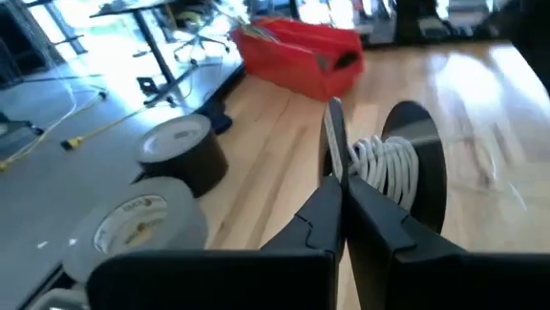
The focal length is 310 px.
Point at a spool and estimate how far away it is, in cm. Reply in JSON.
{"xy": [179, 152], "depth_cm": 38.6}
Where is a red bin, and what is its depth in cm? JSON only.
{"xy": [310, 62], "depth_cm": 50.8}
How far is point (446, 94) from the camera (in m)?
0.510
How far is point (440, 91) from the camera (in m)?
0.518
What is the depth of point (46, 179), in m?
2.054
